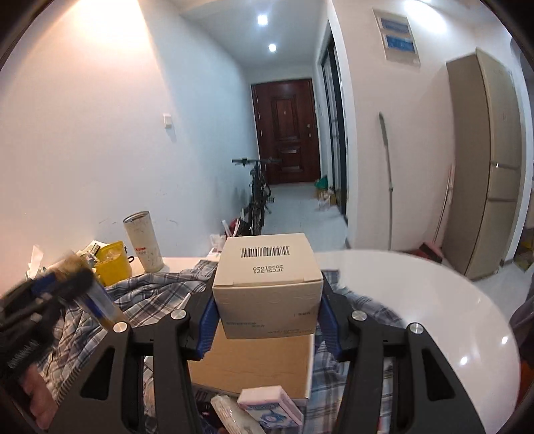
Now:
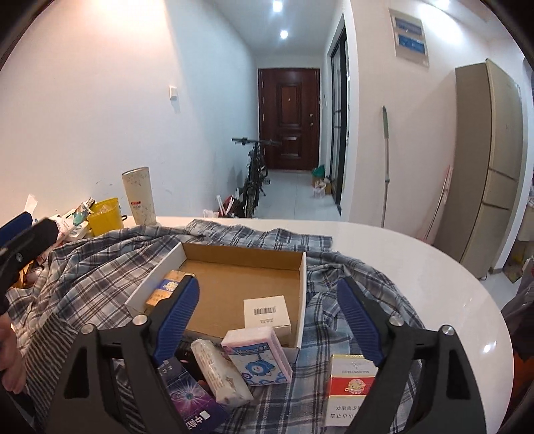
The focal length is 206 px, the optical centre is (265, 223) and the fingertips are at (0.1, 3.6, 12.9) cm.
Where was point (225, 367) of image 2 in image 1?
[242, 417]
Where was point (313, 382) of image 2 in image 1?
[323, 422]
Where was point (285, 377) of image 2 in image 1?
[297, 423]
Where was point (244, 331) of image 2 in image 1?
[256, 391]
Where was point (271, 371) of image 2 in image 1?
[283, 420]
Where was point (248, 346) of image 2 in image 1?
[260, 404]
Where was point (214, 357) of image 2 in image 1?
[232, 410]
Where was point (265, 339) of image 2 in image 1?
[275, 399]
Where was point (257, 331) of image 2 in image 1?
[268, 391]
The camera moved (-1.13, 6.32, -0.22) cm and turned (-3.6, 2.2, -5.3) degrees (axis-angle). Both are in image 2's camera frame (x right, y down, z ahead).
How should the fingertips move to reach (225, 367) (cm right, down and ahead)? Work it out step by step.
Match in image 1: (242, 417)
Lens distortion: too large to triangulate
Depth ≈ 16.4 cm
Right of the camera ≈ -4.0 cm
Down from the camera ≈ 14.3 cm
From the fingertips = (right, down, depth) − fingertips = (-4.0, 14.3, 16.4) − (0.1, 3.6, 12.9) = (-4.1, 10.7, 3.5) cm
Would closing now pinch that exact spot? no
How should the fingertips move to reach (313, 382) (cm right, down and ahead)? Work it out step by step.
Match in image 1: (323, 422)
Lens distortion: too large to triangulate
Depth ≈ 17.6 cm
Right of the camera ≈ 5.4 cm
Down from the camera ≈ 18.0 cm
From the fingertips = (right, down, depth) − fingertips = (5.4, 18.0, 17.6) − (0.1, 3.6, 12.9) = (5.3, 14.4, 4.7) cm
Would closing now pinch that exact spot? no
